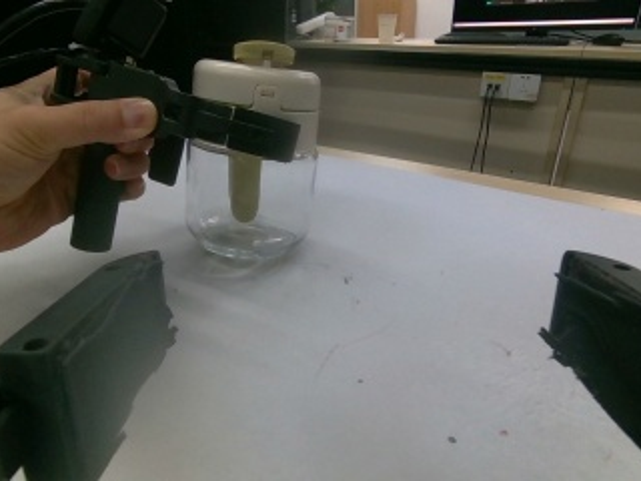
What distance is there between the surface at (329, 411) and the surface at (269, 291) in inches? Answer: ~3.9 in
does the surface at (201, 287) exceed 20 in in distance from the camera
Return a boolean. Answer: false
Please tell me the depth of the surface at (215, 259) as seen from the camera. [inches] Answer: ~11.9 in
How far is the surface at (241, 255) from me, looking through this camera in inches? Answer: ~11.2 in
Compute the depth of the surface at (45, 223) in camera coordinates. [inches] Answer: ~9.7 in
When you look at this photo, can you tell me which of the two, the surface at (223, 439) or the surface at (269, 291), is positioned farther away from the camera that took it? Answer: the surface at (269, 291)
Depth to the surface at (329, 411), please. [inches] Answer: ~7.3 in
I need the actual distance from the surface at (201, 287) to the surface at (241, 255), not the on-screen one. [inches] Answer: ~1.3 in
